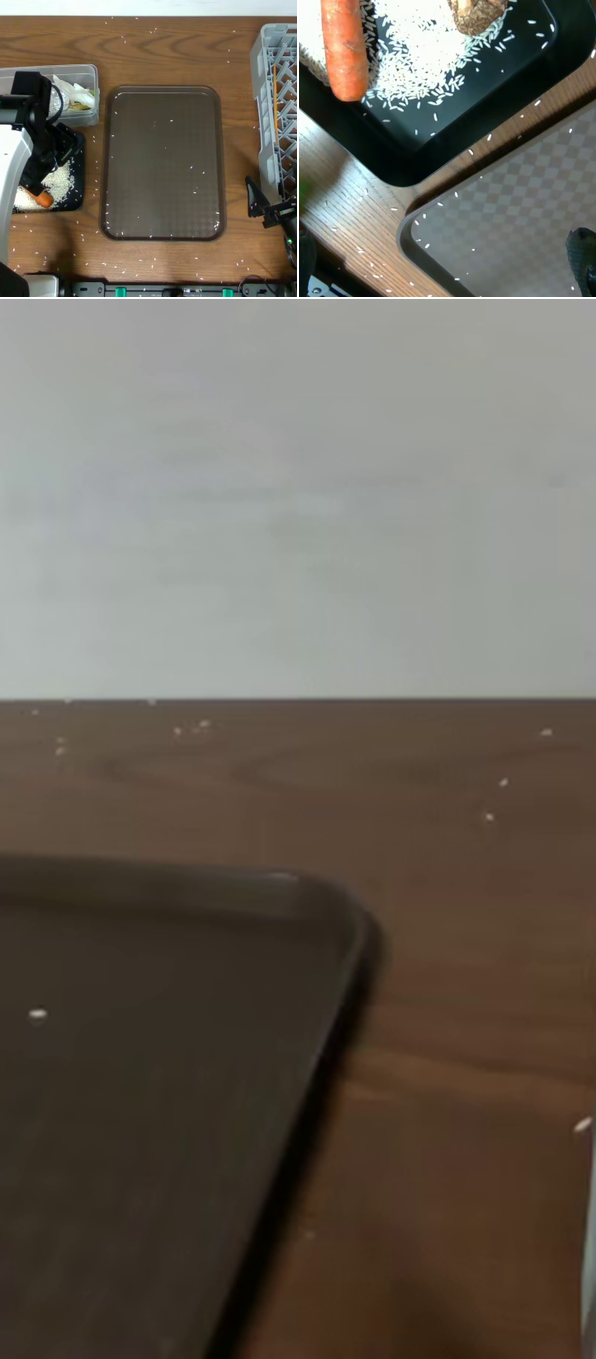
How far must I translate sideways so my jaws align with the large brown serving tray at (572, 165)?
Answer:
right: 125 millimeters
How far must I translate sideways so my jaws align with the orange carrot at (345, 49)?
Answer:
left: 64 millimeters
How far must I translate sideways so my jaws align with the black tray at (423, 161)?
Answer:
left: 16 millimeters
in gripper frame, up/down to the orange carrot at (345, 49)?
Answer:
up: 53 millimeters
